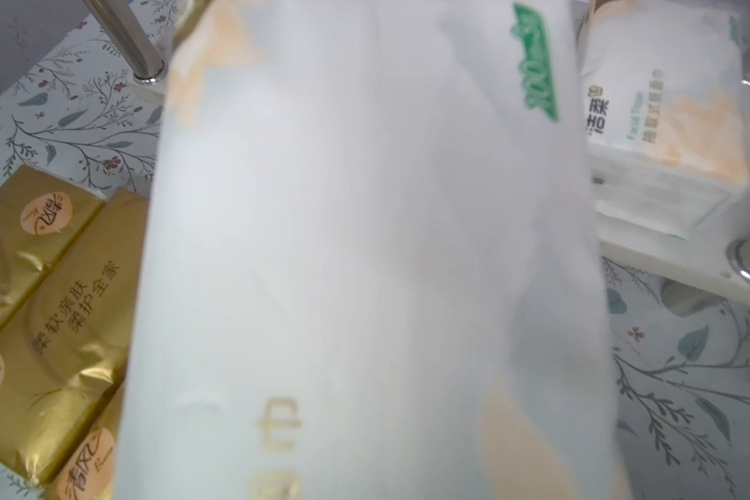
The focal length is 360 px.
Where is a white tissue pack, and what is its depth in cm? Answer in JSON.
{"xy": [660, 52], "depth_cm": 20.4}
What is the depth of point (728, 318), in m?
0.262
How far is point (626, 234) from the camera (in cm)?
22.1
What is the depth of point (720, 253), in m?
0.214
